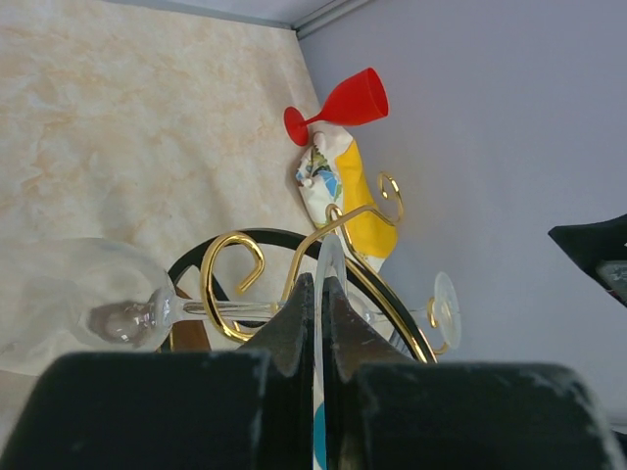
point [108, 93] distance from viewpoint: 40.0 centimetres.
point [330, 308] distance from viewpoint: 10.6 centimetres.
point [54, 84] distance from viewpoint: 35.4 centimetres.
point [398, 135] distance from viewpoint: 81.7 centimetres.
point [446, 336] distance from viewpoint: 33.1 centimetres.
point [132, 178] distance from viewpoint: 40.7 centimetres.
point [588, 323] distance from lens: 78.4 centimetres.
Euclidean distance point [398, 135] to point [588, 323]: 55.6 centimetres.
